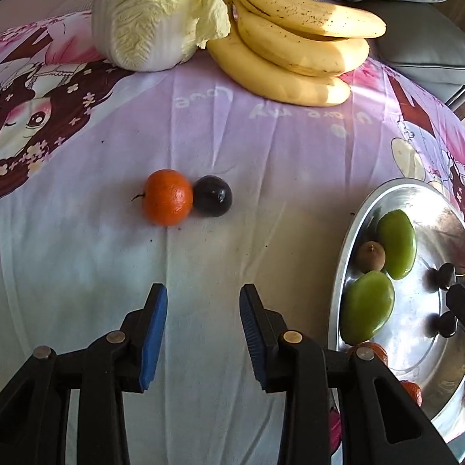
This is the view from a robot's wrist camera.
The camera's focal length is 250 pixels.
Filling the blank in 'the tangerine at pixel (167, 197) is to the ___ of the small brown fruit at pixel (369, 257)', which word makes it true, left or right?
left
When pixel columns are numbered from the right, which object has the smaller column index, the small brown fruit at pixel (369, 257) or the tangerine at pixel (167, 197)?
the small brown fruit
